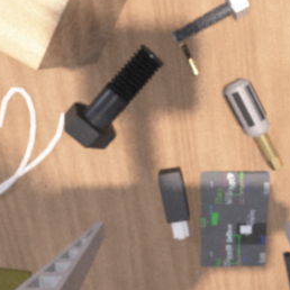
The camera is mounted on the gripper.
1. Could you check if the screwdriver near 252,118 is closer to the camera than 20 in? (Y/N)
Y
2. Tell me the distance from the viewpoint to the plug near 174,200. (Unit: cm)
22.4
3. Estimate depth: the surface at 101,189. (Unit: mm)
245
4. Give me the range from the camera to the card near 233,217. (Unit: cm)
23.4
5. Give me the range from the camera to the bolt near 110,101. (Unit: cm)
19.6
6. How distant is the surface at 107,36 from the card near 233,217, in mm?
165
